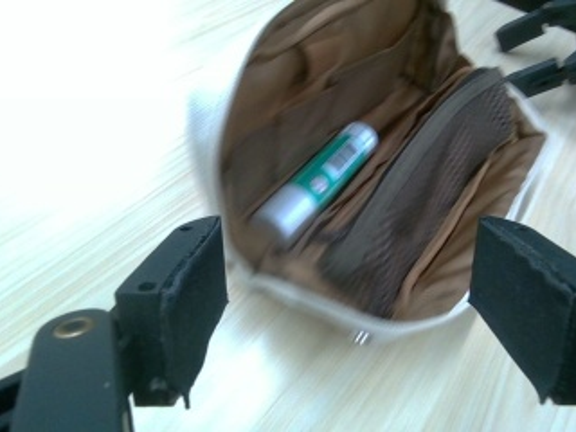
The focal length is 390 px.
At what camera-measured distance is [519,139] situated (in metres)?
0.245

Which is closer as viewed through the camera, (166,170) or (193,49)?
(166,170)

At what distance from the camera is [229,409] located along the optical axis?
17.0 cm

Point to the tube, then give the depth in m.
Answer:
[317,182], 0.218 m

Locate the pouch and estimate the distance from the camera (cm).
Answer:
(398, 170), 19.1 cm

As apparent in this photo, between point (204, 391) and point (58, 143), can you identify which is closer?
point (204, 391)

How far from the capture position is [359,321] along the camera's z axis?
16.8 centimetres

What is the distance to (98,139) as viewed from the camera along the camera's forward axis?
0.839 ft

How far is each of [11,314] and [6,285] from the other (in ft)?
0.054

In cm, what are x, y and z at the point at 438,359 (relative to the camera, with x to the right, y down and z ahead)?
(7.4, 7.1, 18.8)

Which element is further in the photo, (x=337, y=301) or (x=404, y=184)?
(x=404, y=184)

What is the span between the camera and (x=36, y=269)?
20.1 cm

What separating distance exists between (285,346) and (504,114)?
0.193 m

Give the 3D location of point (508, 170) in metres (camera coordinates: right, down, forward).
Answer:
(0.138, -0.029, 0.235)

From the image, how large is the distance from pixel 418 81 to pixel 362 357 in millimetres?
203

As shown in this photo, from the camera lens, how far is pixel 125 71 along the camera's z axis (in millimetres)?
299

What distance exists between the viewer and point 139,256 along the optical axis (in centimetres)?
20.8

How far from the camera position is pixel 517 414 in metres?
0.175

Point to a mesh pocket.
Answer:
(420, 189)

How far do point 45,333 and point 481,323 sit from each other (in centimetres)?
19.9
